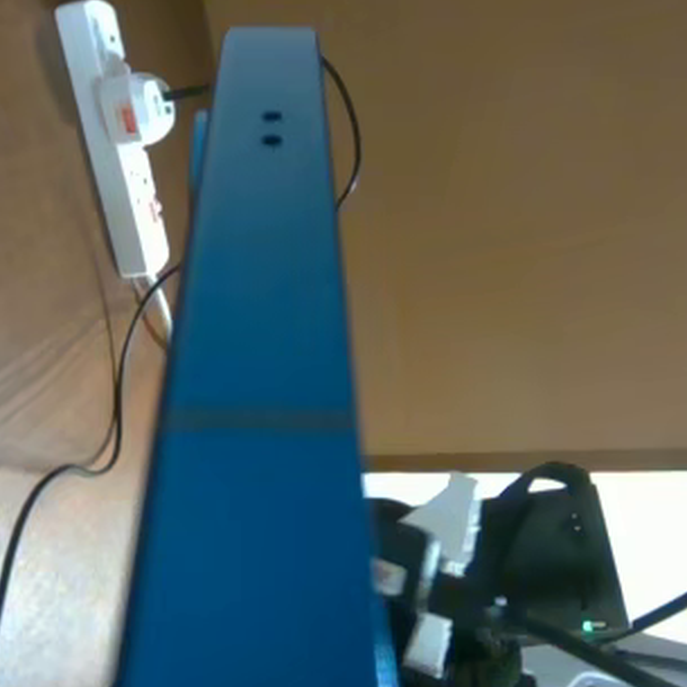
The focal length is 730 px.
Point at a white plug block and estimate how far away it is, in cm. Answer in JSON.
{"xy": [86, 21], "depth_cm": 52.5}
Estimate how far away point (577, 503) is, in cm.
28.7
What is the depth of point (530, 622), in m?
0.281
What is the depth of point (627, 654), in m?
0.366
